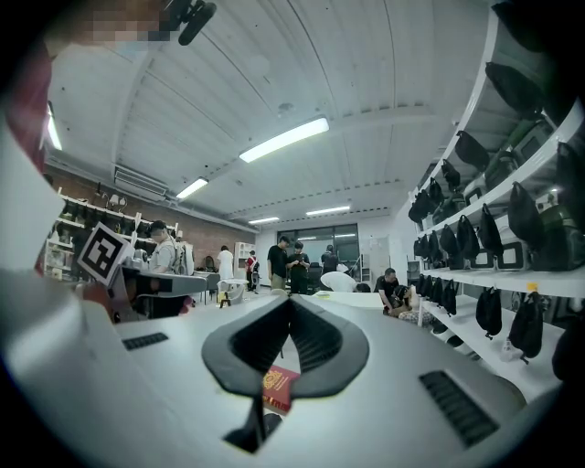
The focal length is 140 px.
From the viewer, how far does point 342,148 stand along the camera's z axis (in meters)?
1.950

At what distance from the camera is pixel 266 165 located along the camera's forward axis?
242.1 cm

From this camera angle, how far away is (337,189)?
3.227m

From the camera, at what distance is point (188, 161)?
2076mm

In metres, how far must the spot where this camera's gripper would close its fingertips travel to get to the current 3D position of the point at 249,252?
5.454

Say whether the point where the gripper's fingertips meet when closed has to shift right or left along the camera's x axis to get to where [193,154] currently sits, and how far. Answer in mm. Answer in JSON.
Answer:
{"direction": "left", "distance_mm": 1724}

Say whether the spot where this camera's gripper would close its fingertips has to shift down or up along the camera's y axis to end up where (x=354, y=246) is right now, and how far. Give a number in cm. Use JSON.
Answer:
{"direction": "down", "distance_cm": 60.3}

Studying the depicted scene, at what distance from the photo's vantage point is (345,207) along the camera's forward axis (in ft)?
11.083

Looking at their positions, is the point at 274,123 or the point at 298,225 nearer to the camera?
the point at 274,123

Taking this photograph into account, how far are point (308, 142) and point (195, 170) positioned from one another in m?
2.283

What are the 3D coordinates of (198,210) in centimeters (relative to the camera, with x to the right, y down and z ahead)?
(-298.4, -56.8, 390.4)

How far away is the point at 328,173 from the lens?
2.616 m

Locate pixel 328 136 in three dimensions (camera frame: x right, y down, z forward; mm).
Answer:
(465, -1167, 1531)

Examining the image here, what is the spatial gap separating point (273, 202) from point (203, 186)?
1.952 m

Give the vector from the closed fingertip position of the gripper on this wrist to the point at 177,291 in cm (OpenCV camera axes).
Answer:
(-14.1, 2.8, 3.2)

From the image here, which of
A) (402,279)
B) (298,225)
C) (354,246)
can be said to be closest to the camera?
(402,279)

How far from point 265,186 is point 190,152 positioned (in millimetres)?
1700

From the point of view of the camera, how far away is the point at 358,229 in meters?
4.549

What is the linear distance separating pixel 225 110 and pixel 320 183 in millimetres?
2276

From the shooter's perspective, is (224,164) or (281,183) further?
(281,183)

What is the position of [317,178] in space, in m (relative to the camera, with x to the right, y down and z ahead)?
(0.546, -1.062, 2.815)

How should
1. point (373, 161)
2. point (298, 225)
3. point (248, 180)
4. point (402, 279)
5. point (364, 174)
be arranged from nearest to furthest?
point (373, 161) → point (364, 174) → point (248, 180) → point (402, 279) → point (298, 225)

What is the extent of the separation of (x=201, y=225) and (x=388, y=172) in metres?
5.446

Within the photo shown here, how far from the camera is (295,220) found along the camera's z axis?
5418mm

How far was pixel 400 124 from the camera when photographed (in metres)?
1.319

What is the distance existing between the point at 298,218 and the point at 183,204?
3975 mm

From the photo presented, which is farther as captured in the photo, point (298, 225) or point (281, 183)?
point (298, 225)
